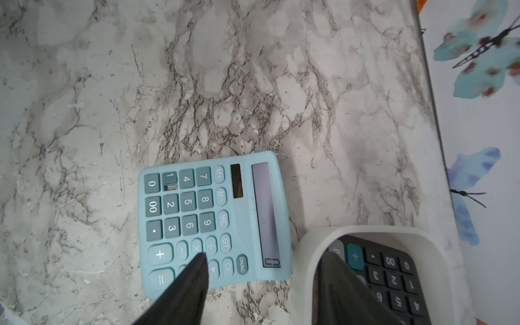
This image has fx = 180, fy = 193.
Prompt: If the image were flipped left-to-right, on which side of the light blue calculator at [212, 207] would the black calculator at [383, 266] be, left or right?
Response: Left

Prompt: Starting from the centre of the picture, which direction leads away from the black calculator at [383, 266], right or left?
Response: Left

